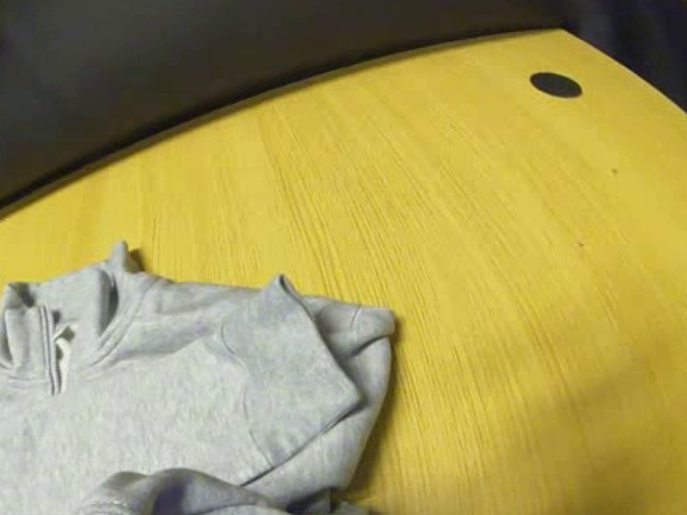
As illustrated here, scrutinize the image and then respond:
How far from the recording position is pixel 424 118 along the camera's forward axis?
1.477 ft

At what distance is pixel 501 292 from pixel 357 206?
0.133 metres

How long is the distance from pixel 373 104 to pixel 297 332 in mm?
318

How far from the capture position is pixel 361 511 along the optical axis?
0.717ft

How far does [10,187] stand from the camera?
1.544 ft

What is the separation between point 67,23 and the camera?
1.144ft

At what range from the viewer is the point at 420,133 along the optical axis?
17.24 inches

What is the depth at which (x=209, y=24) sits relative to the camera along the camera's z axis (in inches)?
15.55

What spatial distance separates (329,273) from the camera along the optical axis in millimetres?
353

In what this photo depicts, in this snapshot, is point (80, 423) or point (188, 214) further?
point (188, 214)

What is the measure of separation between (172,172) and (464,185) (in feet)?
0.918

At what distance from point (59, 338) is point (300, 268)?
0.210 meters

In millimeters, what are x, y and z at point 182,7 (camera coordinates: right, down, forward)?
(-99, -242, 374)

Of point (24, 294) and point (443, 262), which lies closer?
point (443, 262)

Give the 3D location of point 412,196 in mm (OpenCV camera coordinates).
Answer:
(55, -52, 387)

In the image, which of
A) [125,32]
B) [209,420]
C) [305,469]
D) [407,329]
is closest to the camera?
[305,469]

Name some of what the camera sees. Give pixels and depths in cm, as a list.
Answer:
- sweatshirt (115,407): 27.4 cm

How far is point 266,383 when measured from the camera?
244mm
